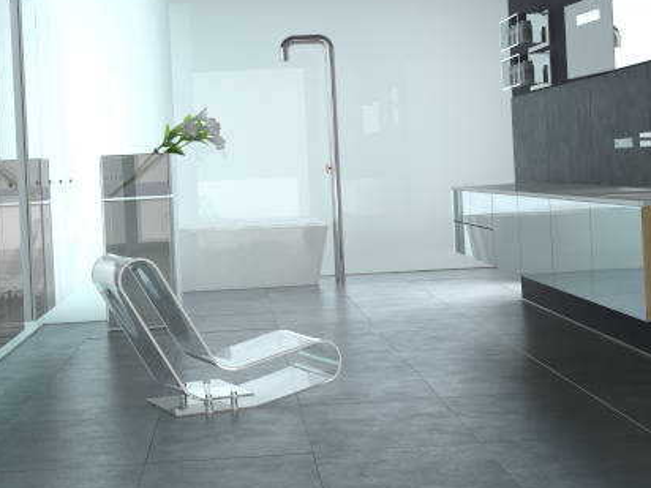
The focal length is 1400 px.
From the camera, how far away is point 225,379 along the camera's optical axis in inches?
349

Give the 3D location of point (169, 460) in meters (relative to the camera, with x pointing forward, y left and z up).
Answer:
(6.49, 0.71, -0.99)

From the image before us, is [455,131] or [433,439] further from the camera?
[455,131]

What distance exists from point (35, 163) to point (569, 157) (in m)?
4.03

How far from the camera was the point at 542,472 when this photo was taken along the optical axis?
5879 mm

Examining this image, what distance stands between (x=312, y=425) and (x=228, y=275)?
8348 mm

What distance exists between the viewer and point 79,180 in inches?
498

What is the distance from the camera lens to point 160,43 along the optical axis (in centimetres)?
1265

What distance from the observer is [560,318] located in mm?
11321

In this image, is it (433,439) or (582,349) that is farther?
(582,349)

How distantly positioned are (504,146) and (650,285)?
10.4 m

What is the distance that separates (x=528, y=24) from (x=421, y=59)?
546cm

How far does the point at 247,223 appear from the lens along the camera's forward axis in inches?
654

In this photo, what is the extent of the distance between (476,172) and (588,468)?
11013 millimetres

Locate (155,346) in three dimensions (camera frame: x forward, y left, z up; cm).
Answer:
(754, 91, -55)

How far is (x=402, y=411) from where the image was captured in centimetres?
746

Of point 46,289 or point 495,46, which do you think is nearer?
point 46,289

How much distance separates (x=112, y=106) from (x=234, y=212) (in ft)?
13.6

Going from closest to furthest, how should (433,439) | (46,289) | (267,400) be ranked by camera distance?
1. (433,439)
2. (267,400)
3. (46,289)

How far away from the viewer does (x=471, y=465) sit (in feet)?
20.0

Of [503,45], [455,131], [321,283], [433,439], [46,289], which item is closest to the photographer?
[433,439]

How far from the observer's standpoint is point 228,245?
608 inches

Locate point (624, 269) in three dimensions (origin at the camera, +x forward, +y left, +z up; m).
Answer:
(6.80, -1.45, -0.12)
